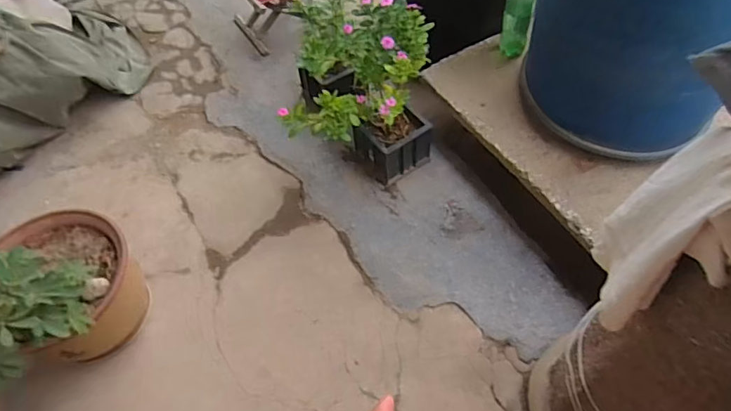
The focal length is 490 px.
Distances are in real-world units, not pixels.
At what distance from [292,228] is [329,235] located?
11.1cm

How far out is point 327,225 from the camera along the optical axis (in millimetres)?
1481

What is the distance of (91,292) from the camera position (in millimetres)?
1160

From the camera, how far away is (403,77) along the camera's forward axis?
47.96 inches

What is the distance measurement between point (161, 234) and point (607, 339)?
1.221 meters

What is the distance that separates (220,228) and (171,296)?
22.5cm

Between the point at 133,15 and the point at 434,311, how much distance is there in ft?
5.415

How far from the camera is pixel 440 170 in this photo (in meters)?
1.558

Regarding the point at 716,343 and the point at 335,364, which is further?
the point at 335,364

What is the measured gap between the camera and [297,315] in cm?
134.8

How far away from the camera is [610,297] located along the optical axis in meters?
0.581

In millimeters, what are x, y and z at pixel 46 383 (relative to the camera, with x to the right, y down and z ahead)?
(-743, 414, 1271)

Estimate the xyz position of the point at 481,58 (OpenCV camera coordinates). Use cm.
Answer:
(36.9, -46.6, 150.6)

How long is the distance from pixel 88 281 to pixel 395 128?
85.2 centimetres

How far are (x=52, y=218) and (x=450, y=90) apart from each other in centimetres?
109.3

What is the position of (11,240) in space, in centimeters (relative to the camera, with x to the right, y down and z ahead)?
(-80.0, 7.6, 122.2)

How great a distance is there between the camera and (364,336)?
1312 millimetres

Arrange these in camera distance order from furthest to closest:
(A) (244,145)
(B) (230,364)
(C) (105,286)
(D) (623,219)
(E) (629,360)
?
(A) (244,145) → (B) (230,364) → (C) (105,286) → (E) (629,360) → (D) (623,219)

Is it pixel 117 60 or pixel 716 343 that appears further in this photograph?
pixel 117 60

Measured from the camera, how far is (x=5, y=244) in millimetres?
1218

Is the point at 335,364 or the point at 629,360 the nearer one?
the point at 629,360

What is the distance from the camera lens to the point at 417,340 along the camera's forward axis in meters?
1.296

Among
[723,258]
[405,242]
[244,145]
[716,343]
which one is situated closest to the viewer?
[723,258]
